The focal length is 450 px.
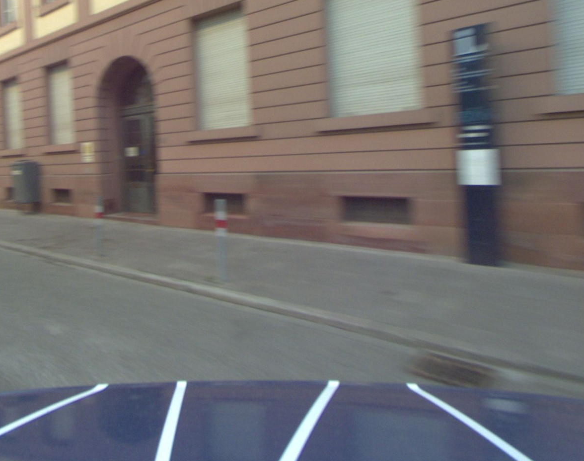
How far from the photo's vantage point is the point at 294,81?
6888mm

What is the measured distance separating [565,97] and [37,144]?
37.0ft

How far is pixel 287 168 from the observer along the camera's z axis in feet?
23.9

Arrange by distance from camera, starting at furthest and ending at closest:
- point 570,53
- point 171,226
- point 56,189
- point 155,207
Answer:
point 56,189
point 155,207
point 171,226
point 570,53

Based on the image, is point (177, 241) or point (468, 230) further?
point (177, 241)

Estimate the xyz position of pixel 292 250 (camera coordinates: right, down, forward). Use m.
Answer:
(-0.07, 0.30, 7.37)

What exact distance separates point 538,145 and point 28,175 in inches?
432

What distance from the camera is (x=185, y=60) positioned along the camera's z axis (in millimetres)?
7870

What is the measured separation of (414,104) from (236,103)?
297cm

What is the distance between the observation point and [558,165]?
18.5 ft

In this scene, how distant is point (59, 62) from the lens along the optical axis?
9.92 m

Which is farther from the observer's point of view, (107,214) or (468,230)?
(107,214)

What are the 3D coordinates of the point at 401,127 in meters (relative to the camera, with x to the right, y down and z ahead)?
(1.36, -1.37, 6.26)

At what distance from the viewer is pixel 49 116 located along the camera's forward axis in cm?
1076

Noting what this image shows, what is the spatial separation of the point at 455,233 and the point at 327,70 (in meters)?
2.85

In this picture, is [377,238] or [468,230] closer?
[468,230]

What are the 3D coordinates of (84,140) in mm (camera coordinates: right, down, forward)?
(-5013, -2107, 9904)

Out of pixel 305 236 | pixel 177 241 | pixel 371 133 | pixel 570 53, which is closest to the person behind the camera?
pixel 570 53

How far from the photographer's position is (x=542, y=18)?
17.6 feet

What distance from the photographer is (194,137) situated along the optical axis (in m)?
8.23

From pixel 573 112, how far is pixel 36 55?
11437mm

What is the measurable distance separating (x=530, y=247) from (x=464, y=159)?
118 cm

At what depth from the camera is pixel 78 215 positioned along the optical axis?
10.4 m
